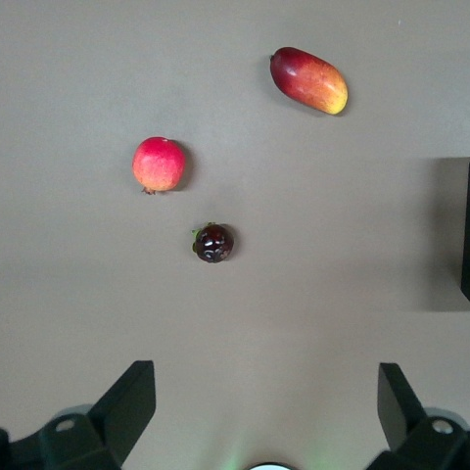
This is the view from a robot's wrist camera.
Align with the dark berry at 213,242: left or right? left
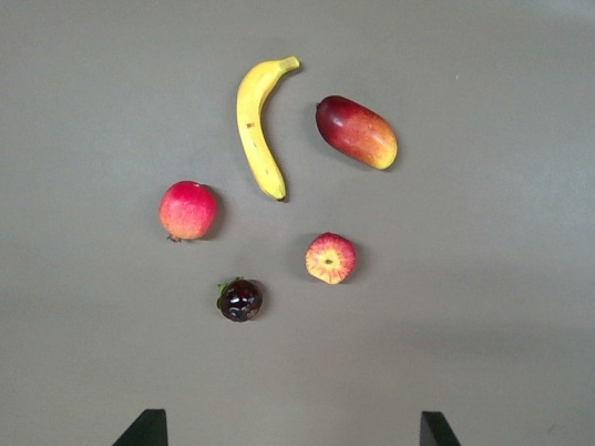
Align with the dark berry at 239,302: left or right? left
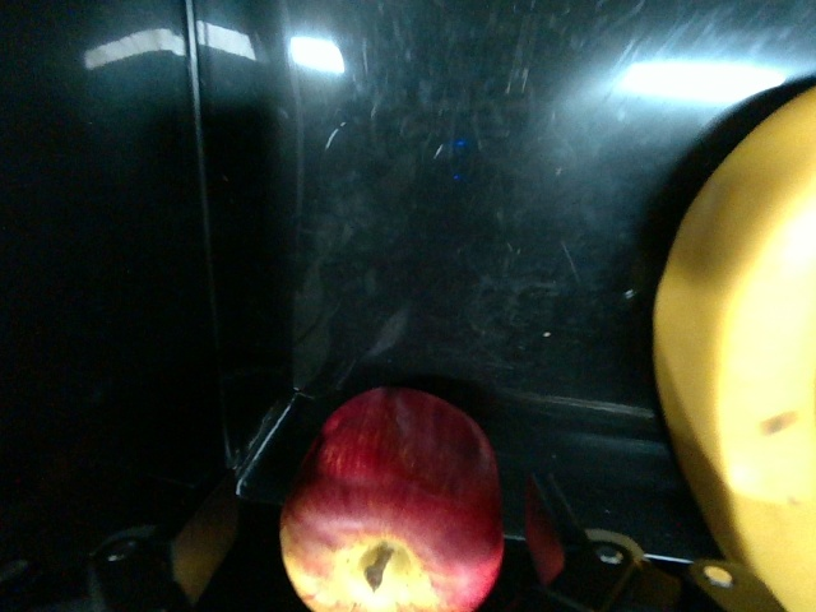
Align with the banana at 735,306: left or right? right
